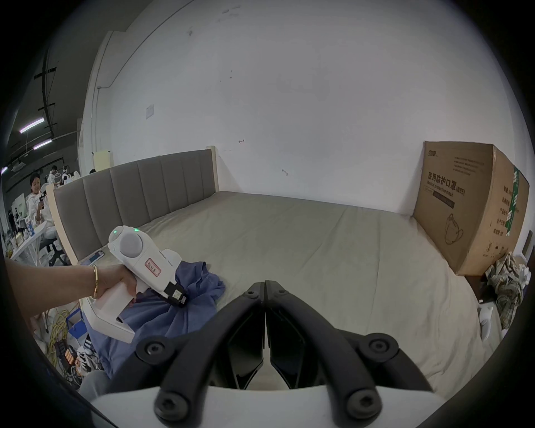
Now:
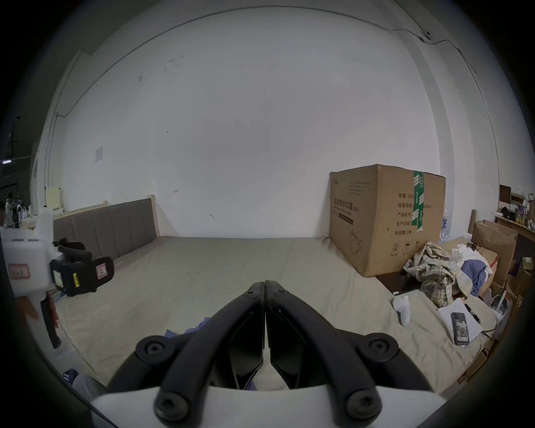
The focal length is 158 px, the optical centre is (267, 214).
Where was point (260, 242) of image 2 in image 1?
[341, 209]
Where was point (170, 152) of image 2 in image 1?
[235, 98]
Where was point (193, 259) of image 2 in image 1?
[263, 221]
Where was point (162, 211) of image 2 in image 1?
[223, 164]
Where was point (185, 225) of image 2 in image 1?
[251, 181]
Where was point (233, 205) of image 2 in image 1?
[313, 161]
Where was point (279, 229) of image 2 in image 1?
[363, 197]
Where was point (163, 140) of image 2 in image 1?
[225, 87]
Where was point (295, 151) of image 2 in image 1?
[388, 107]
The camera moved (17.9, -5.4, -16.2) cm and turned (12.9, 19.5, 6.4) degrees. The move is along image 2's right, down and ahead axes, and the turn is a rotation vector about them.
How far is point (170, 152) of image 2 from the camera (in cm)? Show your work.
In image 1: (235, 98)
Lens distortion: too large to triangulate
Depth by eye ≈ 113.4 cm
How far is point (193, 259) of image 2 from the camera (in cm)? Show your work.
In image 1: (263, 221)
Lens distortion: too large to triangulate
Depth by eye ≈ 82.4 cm
